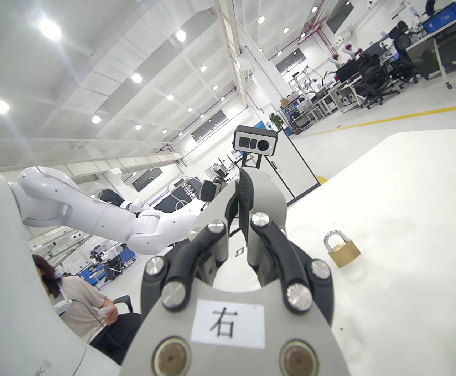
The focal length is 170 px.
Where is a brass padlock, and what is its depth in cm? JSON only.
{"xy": [342, 250], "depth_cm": 28.1}
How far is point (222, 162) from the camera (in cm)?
559.4
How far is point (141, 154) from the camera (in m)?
6.231
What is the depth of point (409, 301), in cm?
18.1
